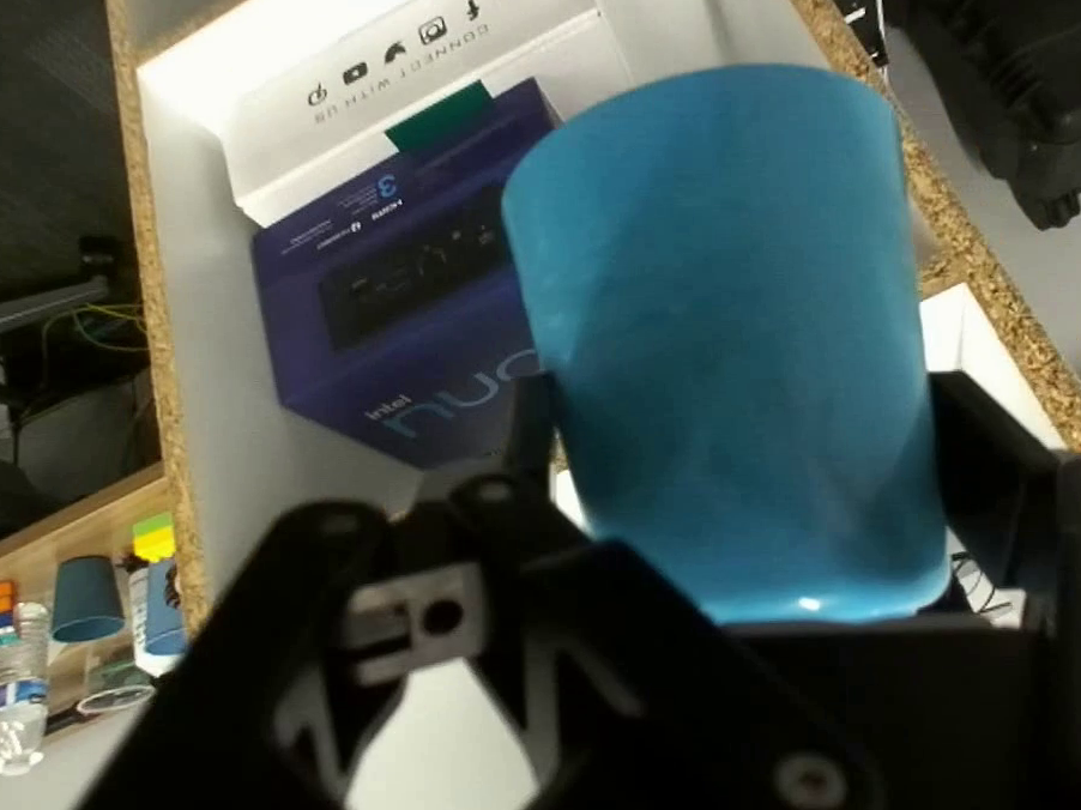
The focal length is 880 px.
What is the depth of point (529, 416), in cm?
14.3
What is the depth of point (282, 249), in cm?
45.7
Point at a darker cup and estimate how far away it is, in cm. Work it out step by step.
Position in the image: (85, 600)
Endpoints: (76, 557), (90, 641)
Size in the image = √((90 - 76)² + (641 - 557)²) = 85 px
Physical size ≈ 9.8 cm
Depth = focal length × physical size / size in the image = 880 × 9.8 / 85 = 101.5 cm
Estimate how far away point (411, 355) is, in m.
0.415
